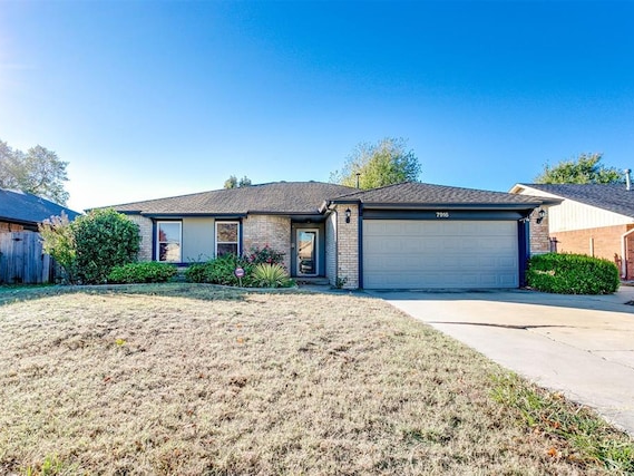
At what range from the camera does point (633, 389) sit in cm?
293

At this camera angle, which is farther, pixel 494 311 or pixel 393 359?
pixel 494 311

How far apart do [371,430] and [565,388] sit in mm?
2038

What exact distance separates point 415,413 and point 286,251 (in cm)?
973

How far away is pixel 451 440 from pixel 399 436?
1.14ft

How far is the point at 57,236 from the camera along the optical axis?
9.04 meters

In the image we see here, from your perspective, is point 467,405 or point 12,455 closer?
point 12,455

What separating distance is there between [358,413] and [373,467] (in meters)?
0.55

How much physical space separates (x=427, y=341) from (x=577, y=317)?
3.95m

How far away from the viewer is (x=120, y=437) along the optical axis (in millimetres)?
2117

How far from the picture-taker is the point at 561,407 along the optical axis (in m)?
2.52

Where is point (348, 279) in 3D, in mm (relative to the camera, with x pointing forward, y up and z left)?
(9648, -1279, -959)

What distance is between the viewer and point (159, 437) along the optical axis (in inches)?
83.7

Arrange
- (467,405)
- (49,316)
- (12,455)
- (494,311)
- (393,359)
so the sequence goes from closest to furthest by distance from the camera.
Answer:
1. (12,455)
2. (467,405)
3. (393,359)
4. (49,316)
5. (494,311)

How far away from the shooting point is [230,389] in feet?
9.11

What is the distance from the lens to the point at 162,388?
2.79 m

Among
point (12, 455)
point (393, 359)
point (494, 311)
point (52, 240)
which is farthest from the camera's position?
point (52, 240)

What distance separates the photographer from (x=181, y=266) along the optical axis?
11.3 metres

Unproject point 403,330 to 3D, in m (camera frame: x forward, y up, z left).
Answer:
(4.60, -1.37, -1.28)

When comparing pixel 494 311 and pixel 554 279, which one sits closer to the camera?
pixel 494 311

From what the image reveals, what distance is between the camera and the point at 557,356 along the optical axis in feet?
12.5

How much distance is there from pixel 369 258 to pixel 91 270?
28.4 ft

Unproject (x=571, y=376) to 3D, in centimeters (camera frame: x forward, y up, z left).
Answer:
(322, -141, -259)
